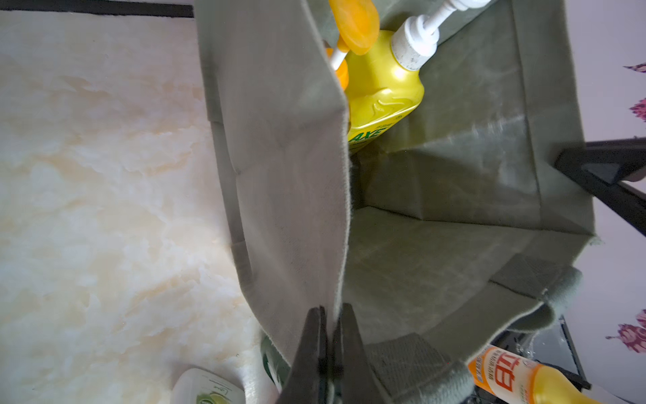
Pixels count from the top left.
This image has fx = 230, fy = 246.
If someone crossed the bottle at x=523, y=382 over to the gripper's opposite side, would it move right or left as seen by the camera?
Options: right | left
=> left
If this photo were cropped to just its left half, would most of the bag at x=458, y=240 survive the crop?
Options: no | yes
=> no
